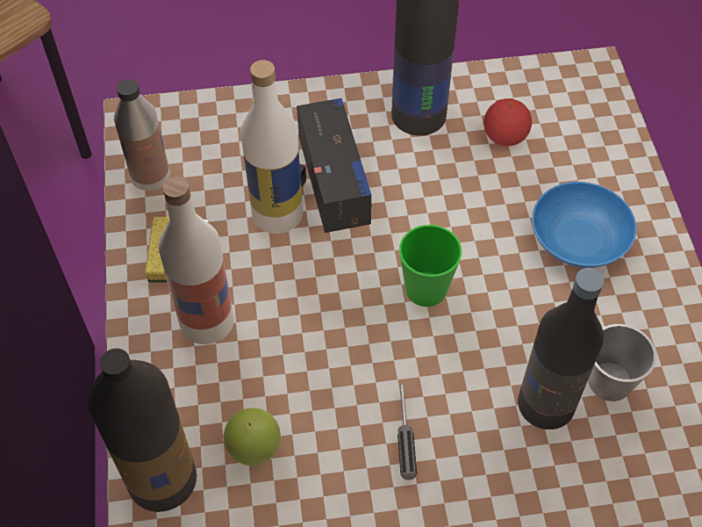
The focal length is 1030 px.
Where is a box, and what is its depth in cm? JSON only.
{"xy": [333, 165], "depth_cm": 149.5}
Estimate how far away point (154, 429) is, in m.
1.105
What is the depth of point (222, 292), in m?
1.342
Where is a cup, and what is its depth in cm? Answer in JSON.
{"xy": [621, 362], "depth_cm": 138.3}
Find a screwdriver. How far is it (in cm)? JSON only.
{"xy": [406, 444], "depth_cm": 131.0}
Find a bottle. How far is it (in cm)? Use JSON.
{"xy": [140, 138], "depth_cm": 146.3}
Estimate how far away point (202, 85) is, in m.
2.757
